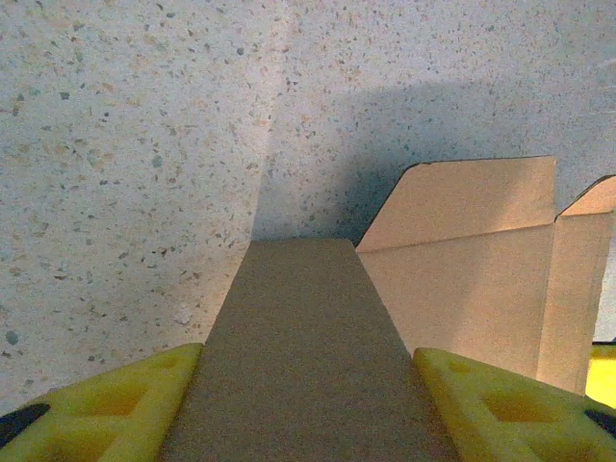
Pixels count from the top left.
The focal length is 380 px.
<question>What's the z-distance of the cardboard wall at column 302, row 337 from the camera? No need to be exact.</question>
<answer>0.10 m</answer>
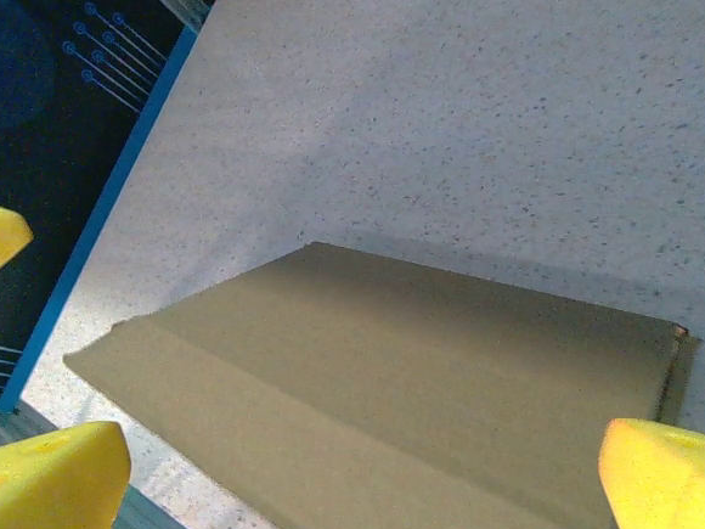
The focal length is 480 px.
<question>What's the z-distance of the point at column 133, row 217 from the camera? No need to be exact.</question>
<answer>0.68 m</answer>
